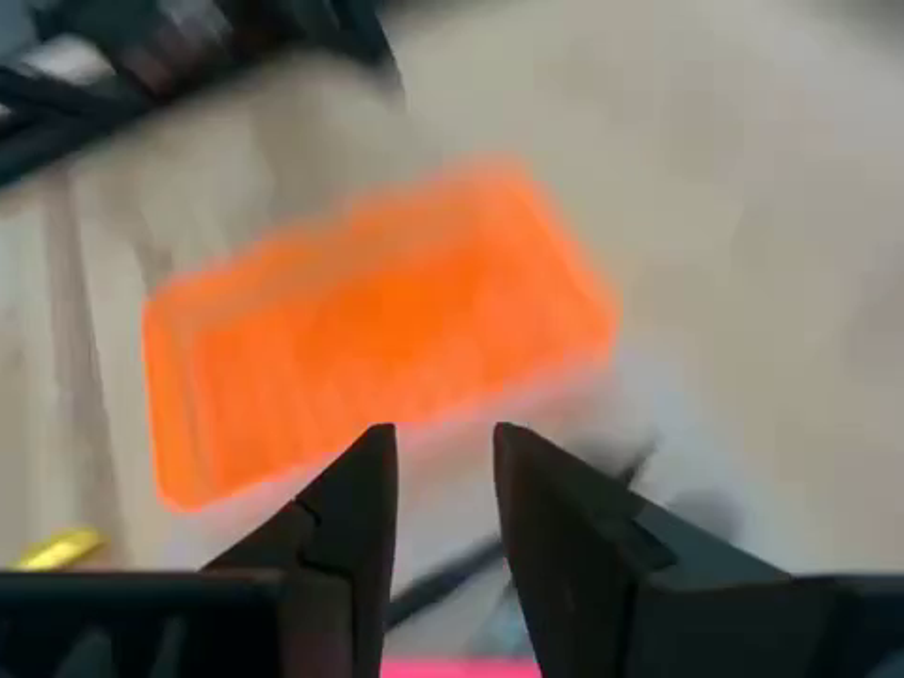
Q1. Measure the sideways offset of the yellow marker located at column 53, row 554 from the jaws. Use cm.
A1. left: 16.4

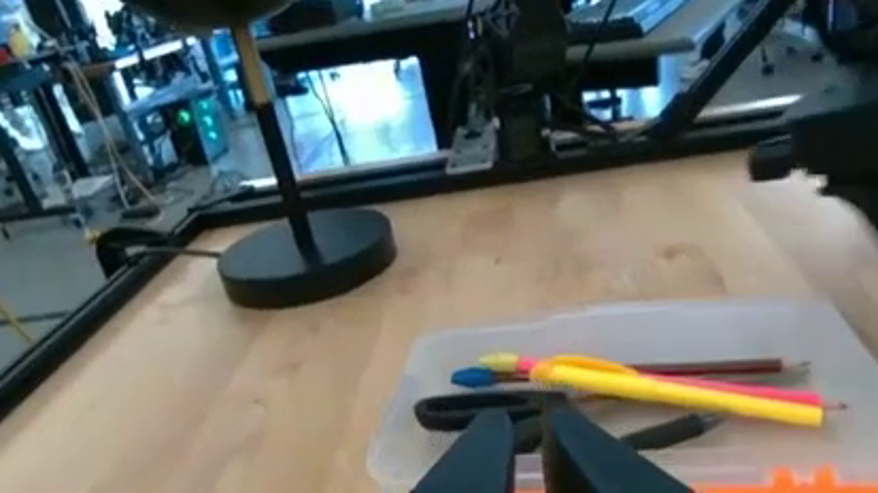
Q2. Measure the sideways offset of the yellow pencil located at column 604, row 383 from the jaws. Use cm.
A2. right: 6.2

